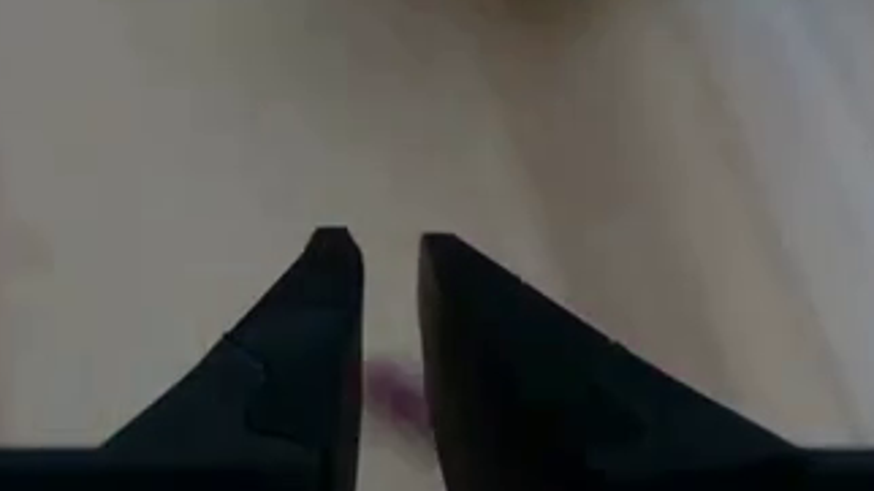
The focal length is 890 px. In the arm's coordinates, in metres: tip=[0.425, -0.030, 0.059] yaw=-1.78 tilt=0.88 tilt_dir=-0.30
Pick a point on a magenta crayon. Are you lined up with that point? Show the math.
Magenta crayon: at (392, 391)
Where the gripper would land if it went straight down: (336, 385)
Error right in the image ≈ 0.010 m
Error up in the image ≈ -0.001 m
Image right, in the arm's axes = (cos(yaw), sin(yaw)) = (cos(-1.78), sin(-1.78)) = (-0.208, -0.978)
Image up, in the arm's axes = (-sin(yaw), cos(yaw)) = (0.978, -0.208)
Move = error right × image right + error up × image up = 0.010 × (-0.208, -0.978) + (-0.001) × (0.978, -0.208) = (-0.003, -0.010) m
Target = tip + move = (0.425, -0.030) + (-0.003, -0.010) = (0.422, -0.040) m
Distance to move = √((-0.003)² + (-0.010)²) = 0.010 m
Lined up (within 0.02 m)? 0.010 < 0.02, so yes
